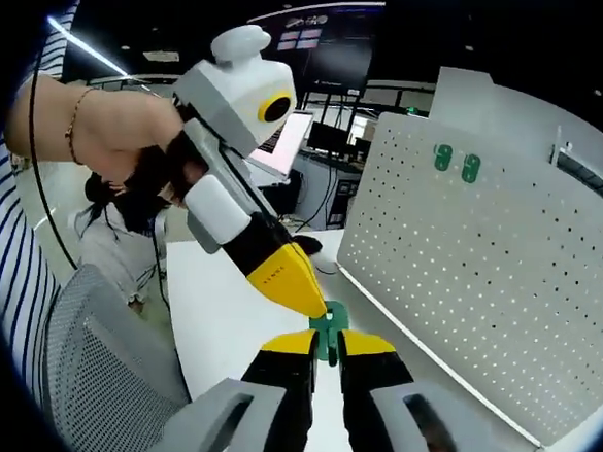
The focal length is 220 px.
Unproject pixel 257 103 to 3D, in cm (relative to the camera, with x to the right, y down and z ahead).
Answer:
(-2.8, -7.4, 11.6)

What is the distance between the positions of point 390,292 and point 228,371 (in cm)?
31.8

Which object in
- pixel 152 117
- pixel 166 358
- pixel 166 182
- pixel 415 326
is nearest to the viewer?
pixel 152 117

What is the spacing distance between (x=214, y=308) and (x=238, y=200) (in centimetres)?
30.0

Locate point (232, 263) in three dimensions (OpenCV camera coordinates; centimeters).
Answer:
(-15.1, 8.0, 45.3)

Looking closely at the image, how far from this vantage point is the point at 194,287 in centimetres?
35.9

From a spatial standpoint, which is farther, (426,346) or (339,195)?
(339,195)

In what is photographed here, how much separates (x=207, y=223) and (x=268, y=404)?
0.08 m

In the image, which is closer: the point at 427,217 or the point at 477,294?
the point at 477,294

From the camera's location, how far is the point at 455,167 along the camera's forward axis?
0.868 ft

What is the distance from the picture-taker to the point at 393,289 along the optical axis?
379 millimetres

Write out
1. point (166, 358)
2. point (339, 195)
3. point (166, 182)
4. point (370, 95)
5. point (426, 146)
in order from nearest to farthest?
point (166, 182) < point (166, 358) < point (426, 146) < point (339, 195) < point (370, 95)

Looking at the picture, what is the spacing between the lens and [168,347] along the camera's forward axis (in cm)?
23.6

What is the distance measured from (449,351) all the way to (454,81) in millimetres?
3227

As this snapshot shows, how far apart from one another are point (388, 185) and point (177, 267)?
44.9 cm

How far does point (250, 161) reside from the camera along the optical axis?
2.847ft

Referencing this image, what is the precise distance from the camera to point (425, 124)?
0.30 metres

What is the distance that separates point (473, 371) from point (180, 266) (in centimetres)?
58.3

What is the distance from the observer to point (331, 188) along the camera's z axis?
231.4 cm

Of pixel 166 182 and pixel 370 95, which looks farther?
pixel 370 95

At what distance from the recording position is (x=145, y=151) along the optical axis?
122 mm

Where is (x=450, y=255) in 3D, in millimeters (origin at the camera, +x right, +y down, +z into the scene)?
(230, 47, 279)

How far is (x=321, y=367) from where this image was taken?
268 mm
